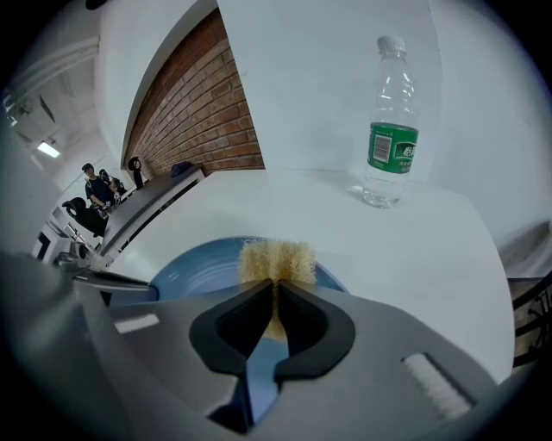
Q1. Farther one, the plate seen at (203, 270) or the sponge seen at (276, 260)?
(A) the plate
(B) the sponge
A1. A

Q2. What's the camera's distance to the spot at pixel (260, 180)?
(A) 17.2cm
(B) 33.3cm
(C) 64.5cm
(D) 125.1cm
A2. B

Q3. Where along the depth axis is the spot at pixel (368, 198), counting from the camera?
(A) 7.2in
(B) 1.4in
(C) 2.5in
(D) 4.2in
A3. A

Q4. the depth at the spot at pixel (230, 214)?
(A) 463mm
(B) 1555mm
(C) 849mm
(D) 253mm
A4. D

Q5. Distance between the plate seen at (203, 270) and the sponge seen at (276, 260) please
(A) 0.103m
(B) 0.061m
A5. A

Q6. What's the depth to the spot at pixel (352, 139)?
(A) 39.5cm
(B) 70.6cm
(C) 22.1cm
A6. C

